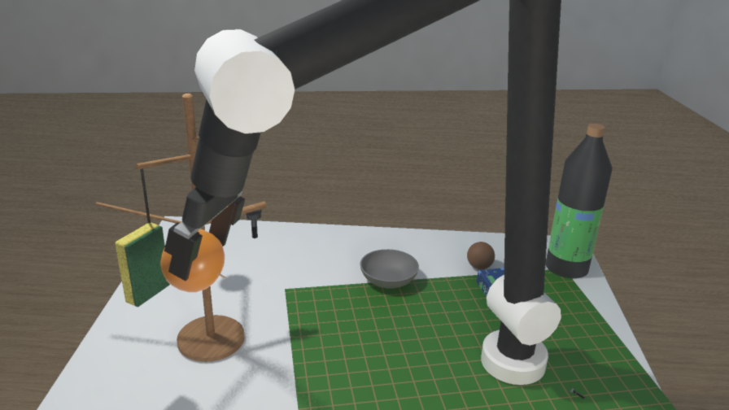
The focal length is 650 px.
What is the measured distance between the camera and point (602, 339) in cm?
114.9

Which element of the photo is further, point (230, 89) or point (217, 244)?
point (217, 244)

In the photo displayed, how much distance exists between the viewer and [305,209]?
9.691ft

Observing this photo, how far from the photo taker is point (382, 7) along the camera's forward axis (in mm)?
661

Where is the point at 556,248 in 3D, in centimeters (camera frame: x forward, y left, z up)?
(130.8, -38.7, -8.8)

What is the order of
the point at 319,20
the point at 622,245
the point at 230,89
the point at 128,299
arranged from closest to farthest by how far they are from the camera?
1. the point at 230,89
2. the point at 319,20
3. the point at 128,299
4. the point at 622,245

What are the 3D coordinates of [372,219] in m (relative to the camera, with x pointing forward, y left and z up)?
(2.893, -0.034, -0.063)

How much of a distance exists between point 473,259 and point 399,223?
1.561 meters

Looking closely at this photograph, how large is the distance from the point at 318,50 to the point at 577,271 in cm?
86.9

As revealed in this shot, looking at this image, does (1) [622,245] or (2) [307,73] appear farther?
(1) [622,245]

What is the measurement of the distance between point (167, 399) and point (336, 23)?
64.8 cm

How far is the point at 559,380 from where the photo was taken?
1.054m

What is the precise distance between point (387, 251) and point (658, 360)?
1273 millimetres

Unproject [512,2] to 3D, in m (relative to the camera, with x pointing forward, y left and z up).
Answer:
(0.781, -0.177, 0.243)

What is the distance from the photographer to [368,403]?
39.23 inches

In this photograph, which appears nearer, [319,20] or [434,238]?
[319,20]

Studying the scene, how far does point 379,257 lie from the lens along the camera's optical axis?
132.4cm

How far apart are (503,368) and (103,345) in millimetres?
662

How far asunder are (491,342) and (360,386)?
0.756 ft

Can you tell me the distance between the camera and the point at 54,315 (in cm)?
222.3

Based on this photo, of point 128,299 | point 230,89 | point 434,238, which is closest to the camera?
point 230,89

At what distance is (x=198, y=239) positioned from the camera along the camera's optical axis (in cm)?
69.4

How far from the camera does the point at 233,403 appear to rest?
0.989 m
